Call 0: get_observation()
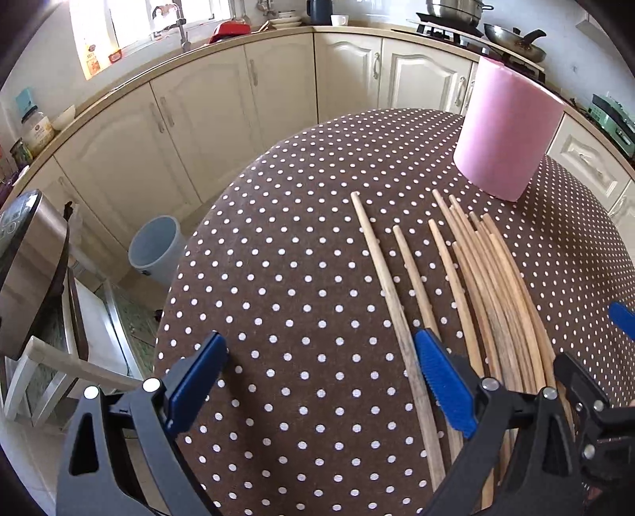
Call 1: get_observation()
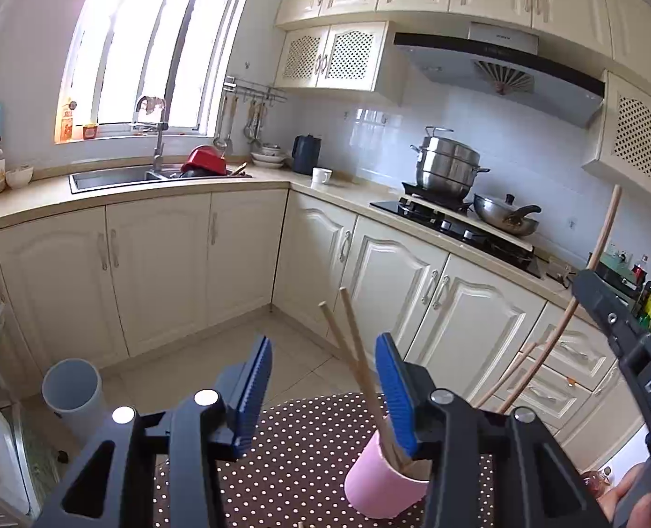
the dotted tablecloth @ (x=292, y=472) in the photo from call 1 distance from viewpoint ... 25 cm
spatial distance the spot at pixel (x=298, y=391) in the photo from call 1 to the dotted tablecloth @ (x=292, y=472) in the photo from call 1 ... 99 cm
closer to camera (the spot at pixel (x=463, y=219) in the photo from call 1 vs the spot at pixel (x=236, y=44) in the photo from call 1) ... The spot at pixel (x=463, y=219) in the photo from call 1
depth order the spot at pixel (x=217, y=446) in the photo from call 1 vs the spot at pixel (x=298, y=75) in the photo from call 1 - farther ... The spot at pixel (x=298, y=75) in the photo from call 1
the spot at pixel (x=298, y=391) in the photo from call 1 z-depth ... 118 cm
